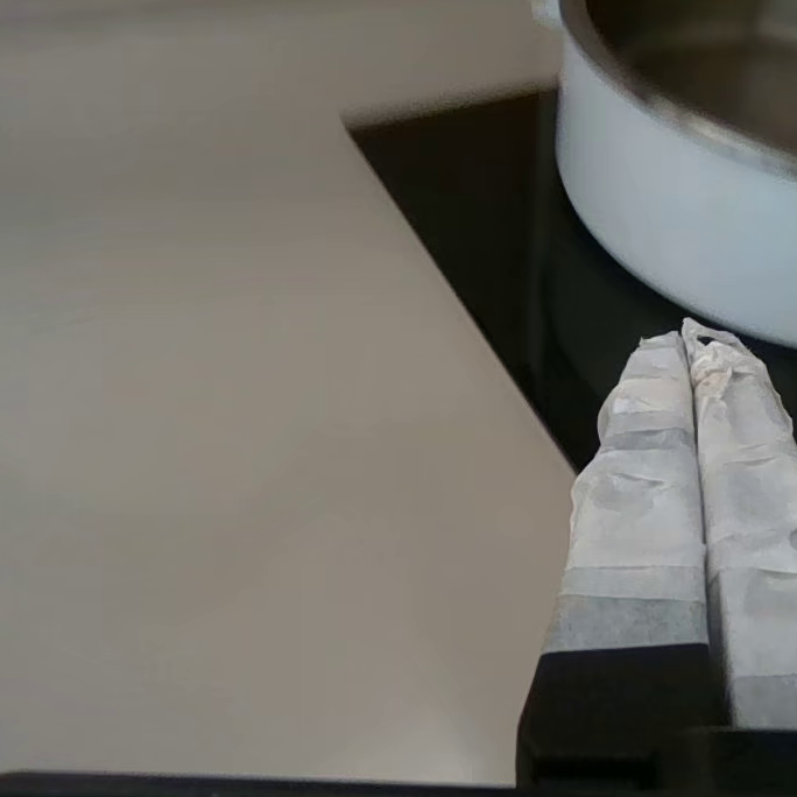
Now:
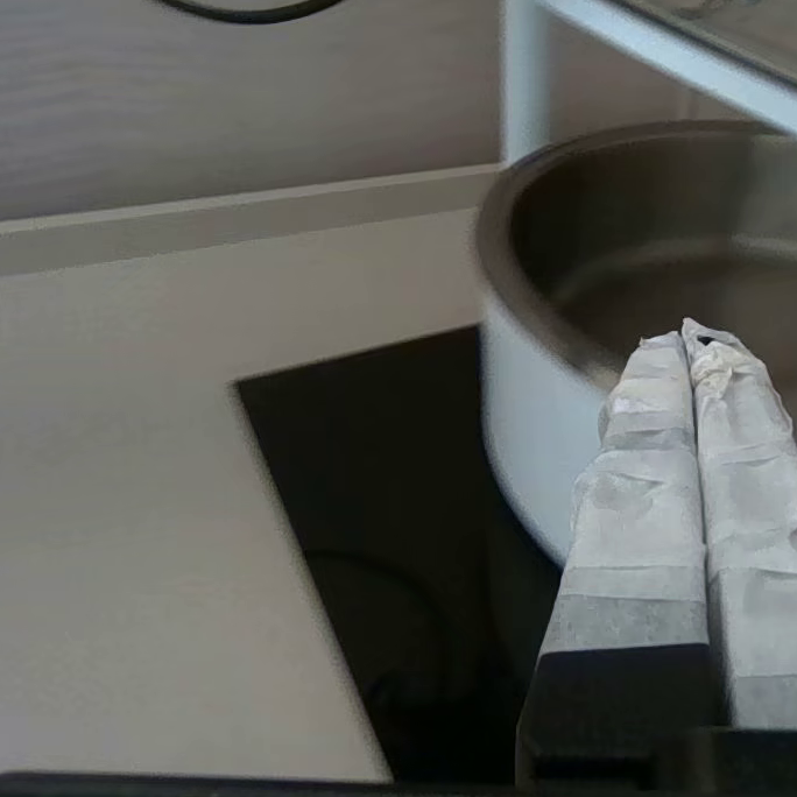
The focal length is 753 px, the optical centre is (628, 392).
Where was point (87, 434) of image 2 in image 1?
[254, 170]
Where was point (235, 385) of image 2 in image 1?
[351, 131]
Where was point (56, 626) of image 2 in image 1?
[293, 295]
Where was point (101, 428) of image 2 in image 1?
[263, 166]
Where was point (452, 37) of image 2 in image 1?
out of view
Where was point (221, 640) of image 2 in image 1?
[410, 305]
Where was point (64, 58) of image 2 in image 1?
out of view
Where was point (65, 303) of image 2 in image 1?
[186, 65]
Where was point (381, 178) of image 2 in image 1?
out of view
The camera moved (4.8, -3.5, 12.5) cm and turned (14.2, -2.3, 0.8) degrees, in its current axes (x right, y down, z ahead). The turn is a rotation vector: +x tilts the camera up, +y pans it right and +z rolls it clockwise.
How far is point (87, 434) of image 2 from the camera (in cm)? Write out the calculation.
Same point in image 1: (254, 170)
Lens distortion: small
Corrected for the turn = (254, 170) rotated by (-14.2, 2.3, -0.8) degrees = (303, 370)
Parallax in x = 303 - 87 = 216 px
Pixels from centre = 303 - 628 = -325 px
Depth = (focal length × move right - pixels from centre × move ahead) / parallax = (753 × 4.8 - (-325) × 12.5) / 216 = (3614.4 - (-4062.5)) / 216 = 7676.9 / 216 = 35.5 cm
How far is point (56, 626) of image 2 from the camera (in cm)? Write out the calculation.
Same point in image 1: (293, 295)
Lens distortion: too large to triangulate
Depth ≈ 26.6 cm
